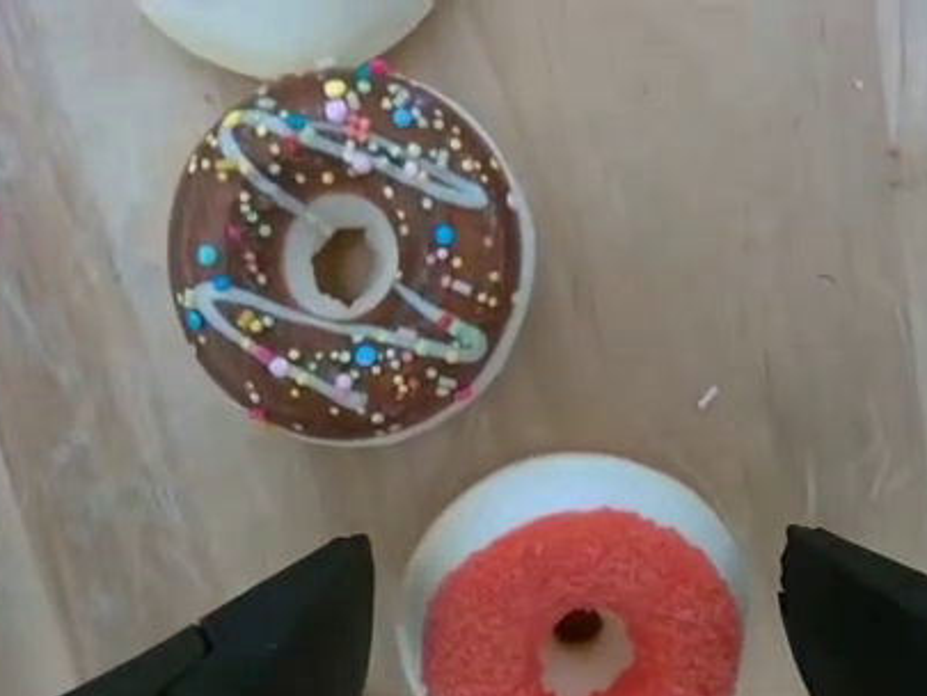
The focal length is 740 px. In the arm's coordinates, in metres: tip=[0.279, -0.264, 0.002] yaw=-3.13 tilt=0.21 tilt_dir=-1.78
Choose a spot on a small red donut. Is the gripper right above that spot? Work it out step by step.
Small red donut: pixel (582, 649)
Spot straight below the gripper: (571, 548)
Error right in the image ≈ 0.000 m
Error up in the image ≈ -0.010 m
Image right, in the arm's axes = (cos(yaw), sin(yaw)) = (cos(-3.13), sin(-3.13)) = (-1.000, -0.012)
Image up, in the arm's axes = (-sin(yaw), cos(yaw)) = (0.012, -1.000)
Move = error right · image right + error up · image up = 0.000 · (-1.000, -0.012) + (-0.010) · (0.012, -1.000) = (0.000, 0.010) m
New position = tip + move = (0.279, -0.264) + (0.000, 0.010) = (0.279, -0.254) m
Distance to move = √(0.000² + 0.010²) = 0.010 m
Lined up (within 0.02 m)? 0.010 < 0.02, so yes
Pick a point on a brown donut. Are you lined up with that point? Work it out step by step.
Brown donut: pixel (353, 255)
Spot straight below the gripper: (571, 548)
Error right in the image ≈ -0.031 m
Error up in the image ≈ 0.042 m
Image right, in the arm's axes = (cos(yaw), sin(yaw)) = (cos(-3.13), sin(-3.13)) = (-1.000, -0.012)
Image up, in the arm's axes = (-sin(yaw), cos(yaw)) = (0.012, -1.000)
Move = error right · image right + error up · image up = -0.031 · (-1.000, -0.012) + 0.042 · (0.012, -1.000) = (0.032, -0.042) m
New position = tip + move = (0.279, -0.264) + (0.032, -0.042) = (0.311, -0.306) m
Distance to move = √(0.032² + (-0.042)²) = 0.053 m
Lined up (within 0.02 m)? 0.053 ≥ 0.02, so no
